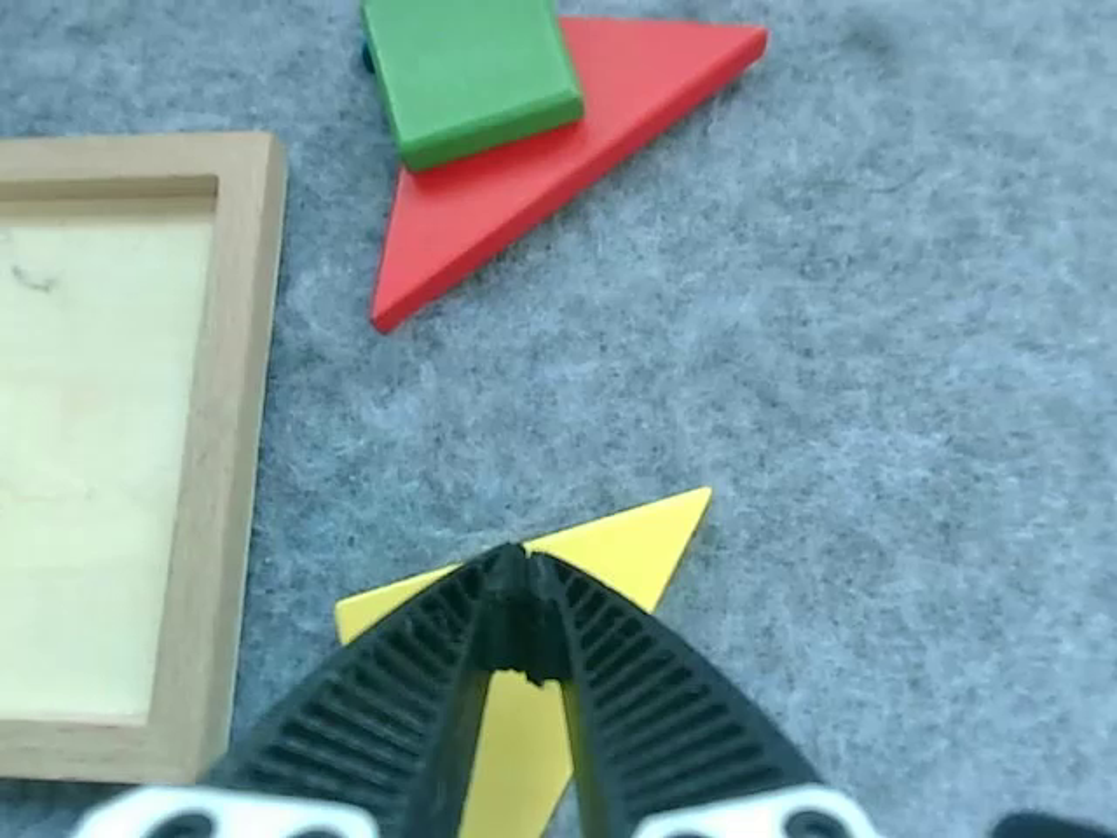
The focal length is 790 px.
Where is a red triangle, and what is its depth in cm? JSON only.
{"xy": [646, 70], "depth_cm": 15.0}
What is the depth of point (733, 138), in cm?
15.7
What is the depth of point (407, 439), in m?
0.15
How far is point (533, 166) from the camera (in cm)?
14.7
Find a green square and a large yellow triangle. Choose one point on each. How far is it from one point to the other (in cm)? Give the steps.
Green square: at (475, 74), depth ≈ 14.3 cm
Large yellow triangle: at (630, 549), depth ≈ 13.4 cm
Gap across the image ≈ 8.9 cm
Depth gap = 14.3 − 13.4 = 0.9 cm
Distance = √(gap across the image² + depth gap²) = √(8.9² + 0.9²) = 8.9 cm
